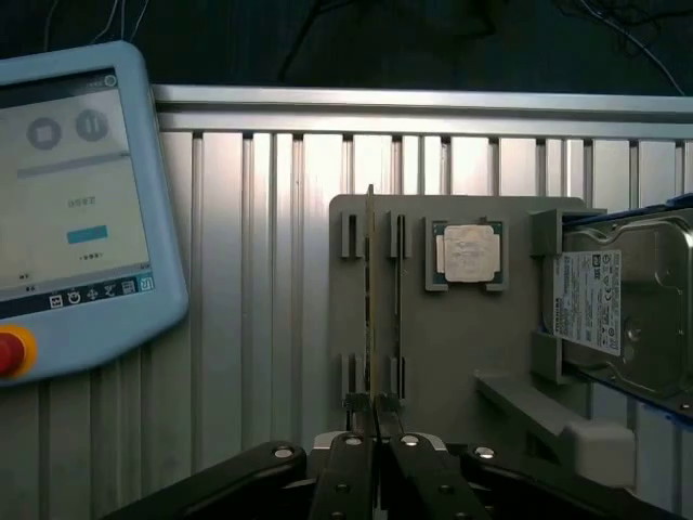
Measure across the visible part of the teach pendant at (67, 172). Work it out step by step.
Actual span ≈ 22.5 cm
Opposite edges: (48, 53), (98, 365)
Span in pixels = √((98 - 48)² + (365 - 53)²) = 316 px
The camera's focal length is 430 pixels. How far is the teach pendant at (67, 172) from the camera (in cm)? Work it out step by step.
Distance from the camera = focal length · actual span / span in pixels = 430 · 22.5 / 316 = 30.6 cm
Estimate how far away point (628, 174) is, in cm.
35.1
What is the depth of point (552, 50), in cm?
119.6
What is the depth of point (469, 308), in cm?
33.6
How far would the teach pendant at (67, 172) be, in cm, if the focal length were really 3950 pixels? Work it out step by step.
Distance from the camera = focal length · actual span / span in pixels = 3950 · 22.5 / 316 = 281.2 cm
